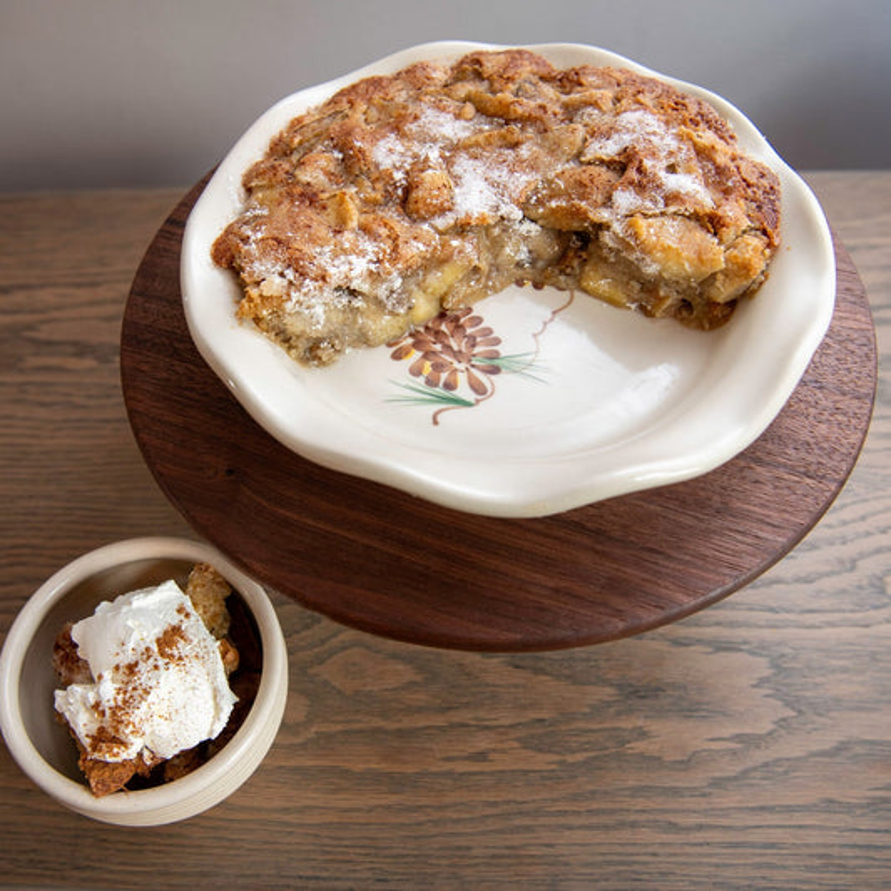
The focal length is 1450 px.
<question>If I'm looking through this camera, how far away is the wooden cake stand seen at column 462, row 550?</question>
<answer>approx. 564 mm</answer>
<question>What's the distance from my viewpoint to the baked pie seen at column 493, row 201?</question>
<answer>approx. 610 mm</answer>
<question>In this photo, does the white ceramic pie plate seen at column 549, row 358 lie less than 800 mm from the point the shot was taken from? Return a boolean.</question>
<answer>true</answer>
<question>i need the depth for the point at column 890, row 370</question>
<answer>approx. 699 mm</answer>
